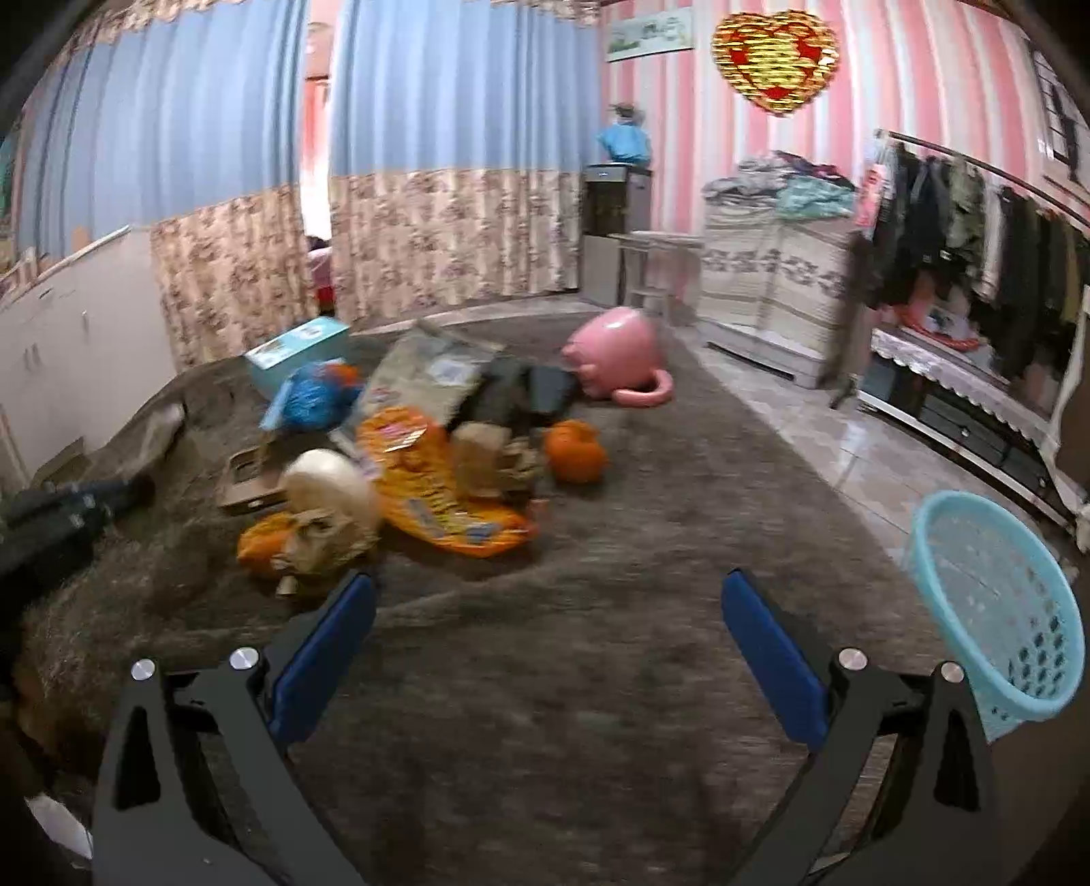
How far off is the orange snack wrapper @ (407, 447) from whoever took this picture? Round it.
Roughly 26 centimeters from the viewpoint.
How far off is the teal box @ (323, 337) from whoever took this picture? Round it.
Roughly 40 centimeters from the viewpoint.
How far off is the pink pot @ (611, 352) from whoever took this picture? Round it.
Roughly 36 centimeters from the viewpoint.
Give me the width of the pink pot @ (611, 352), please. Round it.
About 8 centimeters, judging by the image.
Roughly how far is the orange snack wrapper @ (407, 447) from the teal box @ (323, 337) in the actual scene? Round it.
roughly 24 centimeters
